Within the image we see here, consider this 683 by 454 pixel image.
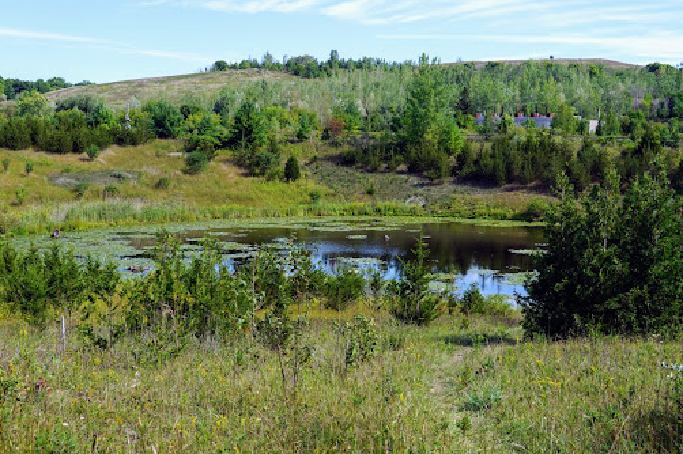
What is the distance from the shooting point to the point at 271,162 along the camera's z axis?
4564 centimetres

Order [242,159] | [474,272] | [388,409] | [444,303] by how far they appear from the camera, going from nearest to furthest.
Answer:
1. [388,409]
2. [444,303]
3. [474,272]
4. [242,159]

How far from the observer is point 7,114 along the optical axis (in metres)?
67.0

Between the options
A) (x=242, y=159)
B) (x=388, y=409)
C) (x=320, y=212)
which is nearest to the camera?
(x=388, y=409)

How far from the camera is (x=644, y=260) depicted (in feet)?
31.0

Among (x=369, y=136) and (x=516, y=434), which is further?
(x=369, y=136)

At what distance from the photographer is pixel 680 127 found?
6316cm

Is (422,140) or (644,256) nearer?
(644,256)

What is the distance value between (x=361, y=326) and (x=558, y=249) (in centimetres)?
487

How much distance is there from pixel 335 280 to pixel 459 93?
68.5 meters

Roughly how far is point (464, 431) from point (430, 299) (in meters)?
9.35

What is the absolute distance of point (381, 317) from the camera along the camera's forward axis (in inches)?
514

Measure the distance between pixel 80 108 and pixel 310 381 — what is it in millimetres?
78642

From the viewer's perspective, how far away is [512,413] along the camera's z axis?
486cm

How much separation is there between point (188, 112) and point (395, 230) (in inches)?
1638

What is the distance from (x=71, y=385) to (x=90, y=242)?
2270cm

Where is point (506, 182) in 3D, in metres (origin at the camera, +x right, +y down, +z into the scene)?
(11.32, -3.04, 43.65)

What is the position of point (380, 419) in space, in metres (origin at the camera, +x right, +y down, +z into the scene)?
(0.23, 1.12, 3.72)

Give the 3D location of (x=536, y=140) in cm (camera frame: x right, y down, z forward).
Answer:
(1416, -627, 4621)

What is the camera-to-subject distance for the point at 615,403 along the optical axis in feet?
15.4

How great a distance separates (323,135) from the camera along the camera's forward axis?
5633 centimetres

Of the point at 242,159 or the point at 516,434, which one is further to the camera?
the point at 242,159

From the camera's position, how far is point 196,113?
6528 centimetres
